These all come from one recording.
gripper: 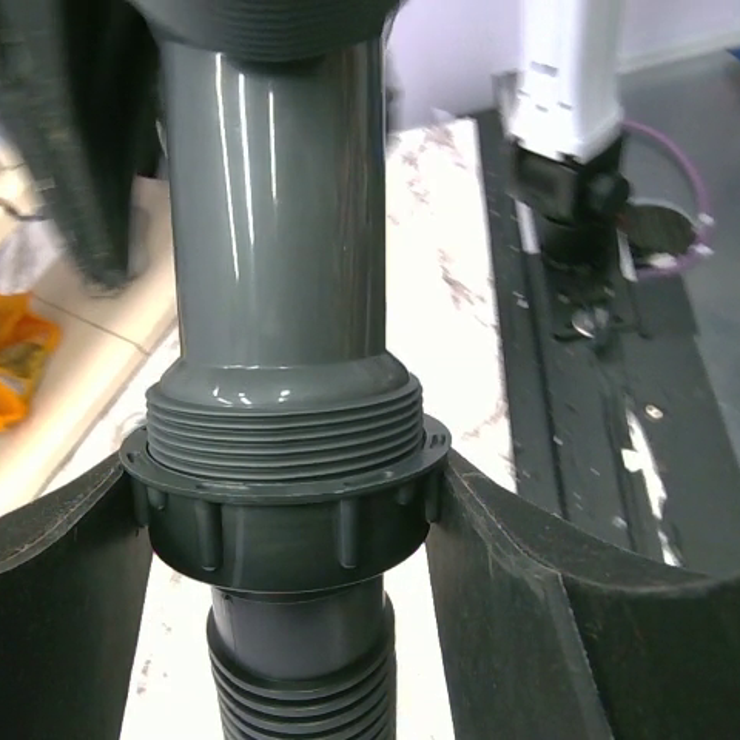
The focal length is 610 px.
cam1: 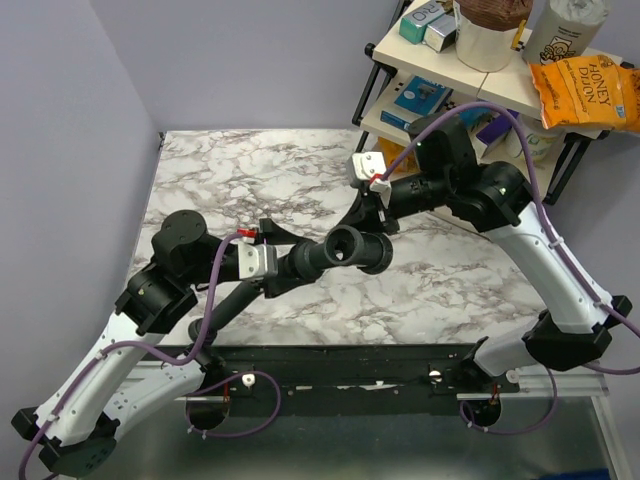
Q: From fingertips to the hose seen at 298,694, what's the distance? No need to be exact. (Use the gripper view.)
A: 53 millimetres
